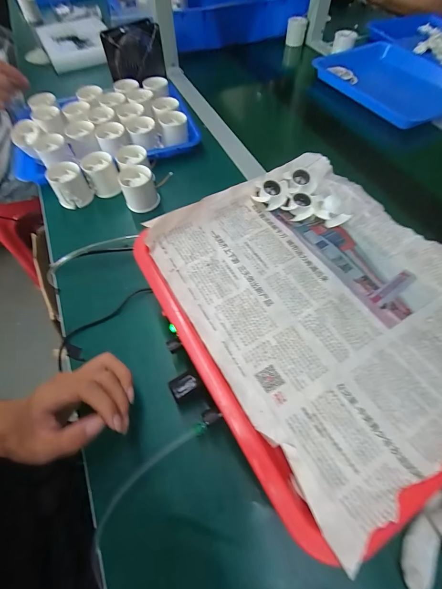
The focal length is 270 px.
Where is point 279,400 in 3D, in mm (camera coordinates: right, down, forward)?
(48, 88, 226)

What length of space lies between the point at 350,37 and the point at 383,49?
0.106 meters

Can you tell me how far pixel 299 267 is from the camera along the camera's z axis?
0.294 m

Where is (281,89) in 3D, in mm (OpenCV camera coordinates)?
(234, -792, 1056)

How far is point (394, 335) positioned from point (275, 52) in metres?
1.035

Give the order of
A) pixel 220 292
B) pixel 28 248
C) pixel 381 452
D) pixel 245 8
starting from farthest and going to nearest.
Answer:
pixel 28 248
pixel 245 8
pixel 220 292
pixel 381 452

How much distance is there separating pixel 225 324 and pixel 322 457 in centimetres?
13.2

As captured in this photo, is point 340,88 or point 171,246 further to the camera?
point 340,88

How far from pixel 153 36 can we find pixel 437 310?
2.473 feet

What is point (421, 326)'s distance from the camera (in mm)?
256

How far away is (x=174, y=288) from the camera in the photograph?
0.285 metres

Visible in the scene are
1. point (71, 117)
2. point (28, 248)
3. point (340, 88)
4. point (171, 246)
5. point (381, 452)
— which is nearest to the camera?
point (381, 452)

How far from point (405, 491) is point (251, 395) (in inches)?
4.69

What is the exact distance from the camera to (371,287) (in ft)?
0.915

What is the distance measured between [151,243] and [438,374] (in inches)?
11.81

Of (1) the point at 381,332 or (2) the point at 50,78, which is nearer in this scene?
(1) the point at 381,332

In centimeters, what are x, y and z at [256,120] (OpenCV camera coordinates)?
(15.4, -76.7, 120.6)

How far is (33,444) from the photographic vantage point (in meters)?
0.228

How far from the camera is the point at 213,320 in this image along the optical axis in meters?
0.267

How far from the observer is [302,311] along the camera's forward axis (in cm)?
26.7

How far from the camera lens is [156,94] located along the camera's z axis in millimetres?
561

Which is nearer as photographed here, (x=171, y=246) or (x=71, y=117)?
(x=171, y=246)

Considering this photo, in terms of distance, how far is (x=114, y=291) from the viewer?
378mm
